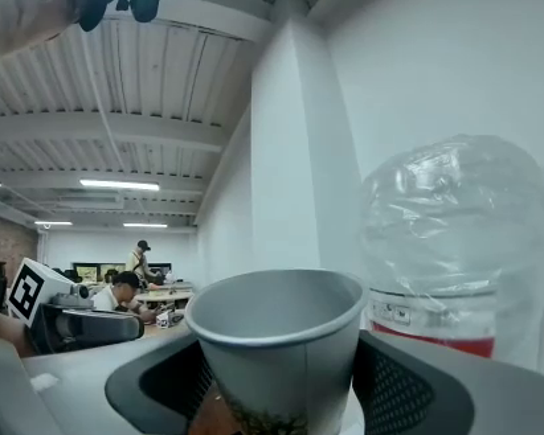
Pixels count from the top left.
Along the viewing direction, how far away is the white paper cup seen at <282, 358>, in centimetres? 5.0cm
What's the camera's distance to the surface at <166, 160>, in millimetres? 3148mm
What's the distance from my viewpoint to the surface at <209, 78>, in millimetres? 1805mm
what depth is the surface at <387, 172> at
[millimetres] 236mm
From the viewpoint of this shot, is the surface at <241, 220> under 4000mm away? yes
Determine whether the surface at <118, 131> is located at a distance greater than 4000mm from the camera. no
